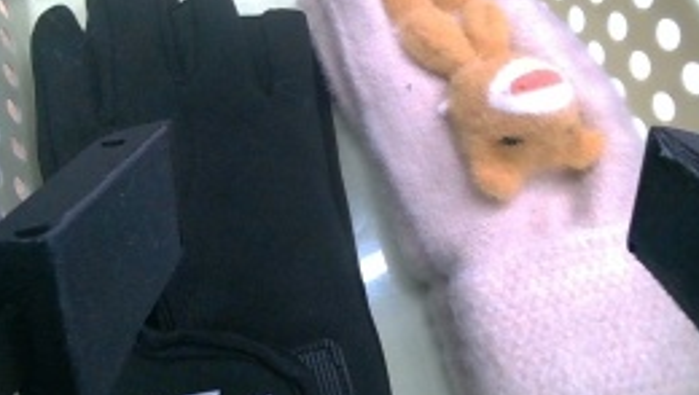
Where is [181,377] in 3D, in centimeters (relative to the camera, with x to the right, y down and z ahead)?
(-4.3, 4.6, 15.4)

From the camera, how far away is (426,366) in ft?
0.62

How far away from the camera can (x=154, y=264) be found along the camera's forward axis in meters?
0.10

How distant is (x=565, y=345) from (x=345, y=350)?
59mm

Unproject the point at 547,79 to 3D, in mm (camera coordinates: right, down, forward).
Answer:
(55, -33, 159)

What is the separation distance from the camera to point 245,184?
0.18 metres

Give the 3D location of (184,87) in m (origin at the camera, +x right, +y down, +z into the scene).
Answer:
(-0.054, -0.036, 0.191)

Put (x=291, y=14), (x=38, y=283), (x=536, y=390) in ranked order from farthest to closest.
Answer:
(x=291, y=14) → (x=536, y=390) → (x=38, y=283)

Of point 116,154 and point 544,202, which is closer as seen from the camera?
point 116,154

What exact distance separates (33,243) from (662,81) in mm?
166

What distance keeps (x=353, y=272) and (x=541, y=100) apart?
0.244ft

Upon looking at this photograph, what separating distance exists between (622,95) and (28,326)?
0.574ft

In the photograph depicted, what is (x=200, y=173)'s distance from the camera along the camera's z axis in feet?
0.58

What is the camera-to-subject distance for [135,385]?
0.15 metres

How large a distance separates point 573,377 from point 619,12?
0.364 ft

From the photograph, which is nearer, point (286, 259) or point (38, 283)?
point (38, 283)

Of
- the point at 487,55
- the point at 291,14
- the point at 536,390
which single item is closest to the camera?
the point at 536,390

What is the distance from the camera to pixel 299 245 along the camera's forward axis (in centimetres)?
17.2

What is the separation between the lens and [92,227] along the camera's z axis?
0.08m

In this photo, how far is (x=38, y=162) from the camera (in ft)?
0.64

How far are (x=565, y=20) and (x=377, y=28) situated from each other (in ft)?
0.22

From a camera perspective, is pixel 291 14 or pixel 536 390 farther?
pixel 291 14

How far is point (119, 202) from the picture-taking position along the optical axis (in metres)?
0.09
